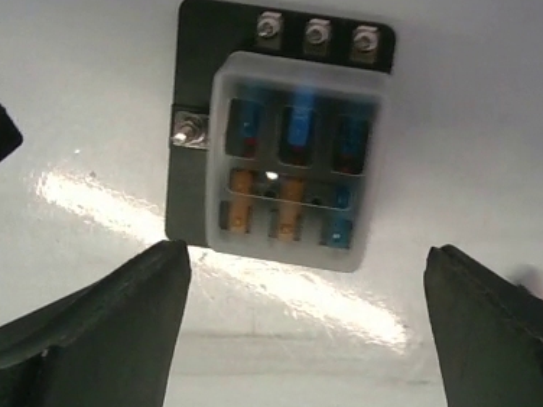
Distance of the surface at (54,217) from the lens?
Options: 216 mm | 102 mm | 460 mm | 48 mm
216 mm
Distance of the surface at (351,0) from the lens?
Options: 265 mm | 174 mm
174 mm
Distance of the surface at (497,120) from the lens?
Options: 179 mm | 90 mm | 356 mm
179 mm
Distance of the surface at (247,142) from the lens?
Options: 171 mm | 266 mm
171 mm
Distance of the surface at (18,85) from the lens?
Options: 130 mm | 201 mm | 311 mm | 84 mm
201 mm
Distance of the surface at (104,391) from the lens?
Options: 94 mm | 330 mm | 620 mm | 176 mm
94 mm
